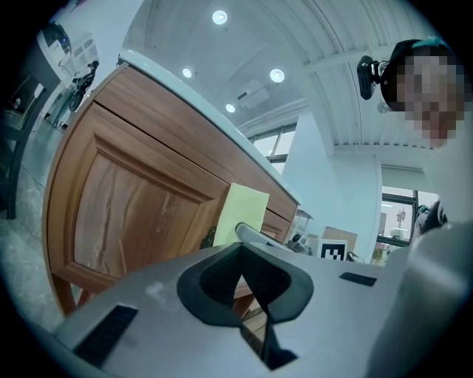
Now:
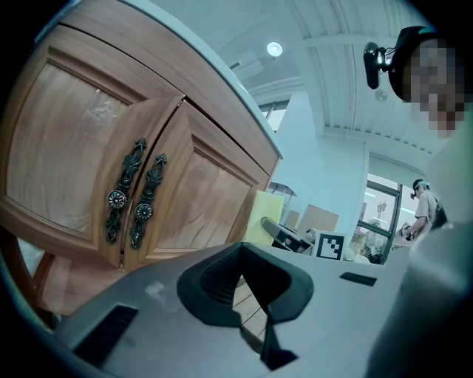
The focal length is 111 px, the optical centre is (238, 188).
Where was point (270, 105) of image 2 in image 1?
[279, 130]
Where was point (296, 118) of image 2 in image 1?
[305, 140]
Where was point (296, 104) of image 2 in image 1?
[304, 126]
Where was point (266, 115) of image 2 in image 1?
[276, 139]
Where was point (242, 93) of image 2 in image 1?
[271, 171]
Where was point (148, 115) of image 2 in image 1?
[214, 209]
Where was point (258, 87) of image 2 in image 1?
[266, 113]
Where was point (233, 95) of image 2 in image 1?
[265, 175]
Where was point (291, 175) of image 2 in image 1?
[306, 198]
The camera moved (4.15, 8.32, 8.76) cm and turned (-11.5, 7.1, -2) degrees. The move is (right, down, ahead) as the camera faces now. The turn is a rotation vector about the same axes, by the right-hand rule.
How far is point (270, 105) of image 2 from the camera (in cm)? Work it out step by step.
Match in image 1: (279, 130)
Lens distortion: too large to triangulate
Depth by eye ~ 407.2 cm
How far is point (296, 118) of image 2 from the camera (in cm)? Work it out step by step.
Match in image 1: (305, 140)
Lens distortion: too large to triangulate
Depth by eye ~ 272.6 cm
